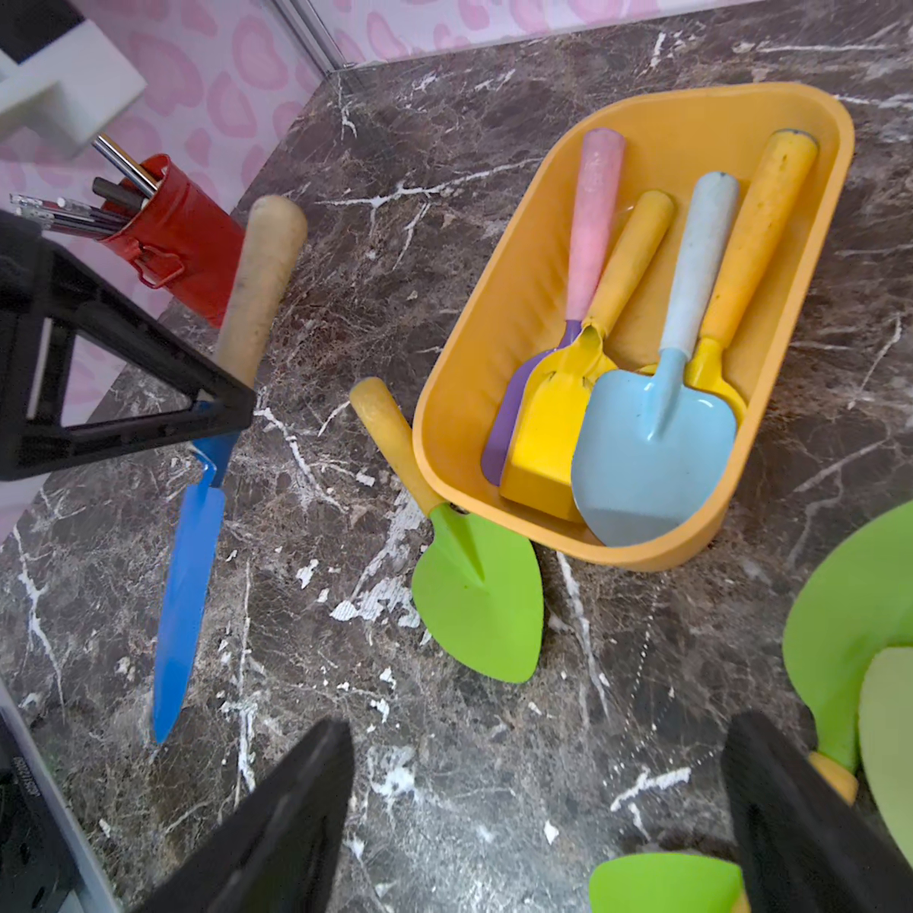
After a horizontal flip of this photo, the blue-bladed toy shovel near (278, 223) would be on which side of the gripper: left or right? Right
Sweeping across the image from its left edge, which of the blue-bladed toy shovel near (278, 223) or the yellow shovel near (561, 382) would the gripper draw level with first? The blue-bladed toy shovel
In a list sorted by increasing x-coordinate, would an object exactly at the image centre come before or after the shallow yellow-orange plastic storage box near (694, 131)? Before
